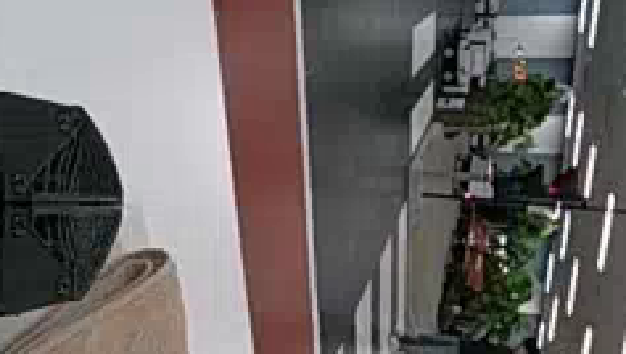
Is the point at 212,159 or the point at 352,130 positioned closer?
the point at 212,159

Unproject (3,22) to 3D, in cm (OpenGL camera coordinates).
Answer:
(-15.2, 7.6, -28.3)

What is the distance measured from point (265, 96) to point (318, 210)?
1.10 meters

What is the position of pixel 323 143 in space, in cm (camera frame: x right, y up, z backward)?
(6.5, 20.4, -361.6)

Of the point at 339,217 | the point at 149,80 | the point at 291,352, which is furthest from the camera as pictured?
the point at 339,217

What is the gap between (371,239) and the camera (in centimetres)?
503.7

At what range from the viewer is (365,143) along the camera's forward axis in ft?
15.20

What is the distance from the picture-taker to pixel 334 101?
3.76m

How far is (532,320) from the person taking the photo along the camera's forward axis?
10.98 m

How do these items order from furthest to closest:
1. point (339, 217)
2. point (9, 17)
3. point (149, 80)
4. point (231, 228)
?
1. point (339, 217)
2. point (231, 228)
3. point (149, 80)
4. point (9, 17)

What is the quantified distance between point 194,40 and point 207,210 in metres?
0.14

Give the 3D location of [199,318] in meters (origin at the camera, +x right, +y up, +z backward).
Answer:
(-0.098, -0.122, -0.487)

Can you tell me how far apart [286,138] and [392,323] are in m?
3.72

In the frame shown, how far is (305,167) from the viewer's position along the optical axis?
3328 millimetres

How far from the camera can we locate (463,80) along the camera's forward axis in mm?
8948

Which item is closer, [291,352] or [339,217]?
[291,352]

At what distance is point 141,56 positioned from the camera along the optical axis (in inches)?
15.27

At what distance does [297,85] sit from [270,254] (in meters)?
0.92

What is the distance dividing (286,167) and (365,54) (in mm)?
1734

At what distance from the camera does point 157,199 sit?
418 millimetres

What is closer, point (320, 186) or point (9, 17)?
point (9, 17)

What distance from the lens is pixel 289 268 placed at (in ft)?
10.48

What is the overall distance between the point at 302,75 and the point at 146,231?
285.1 centimetres
